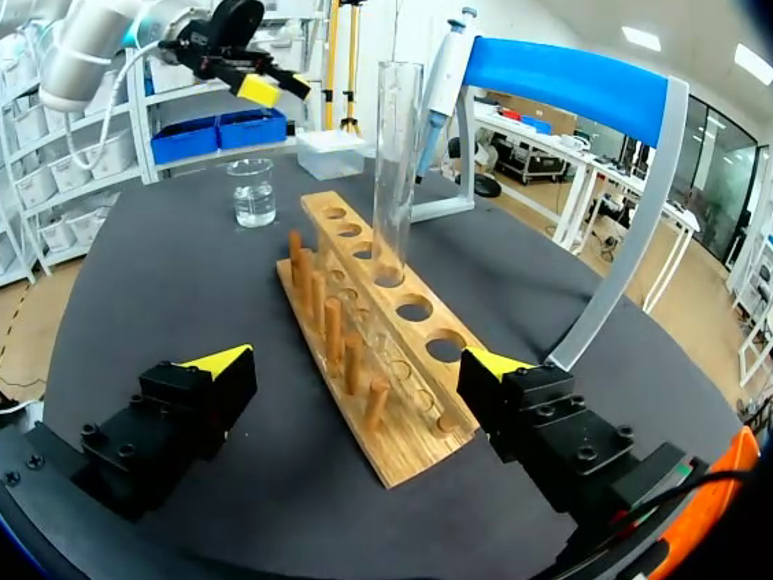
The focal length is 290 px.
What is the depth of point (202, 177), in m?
0.55
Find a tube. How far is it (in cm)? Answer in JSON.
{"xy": [400, 80], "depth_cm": 10.6}
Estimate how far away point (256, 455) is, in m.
0.15
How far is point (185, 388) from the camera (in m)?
0.06
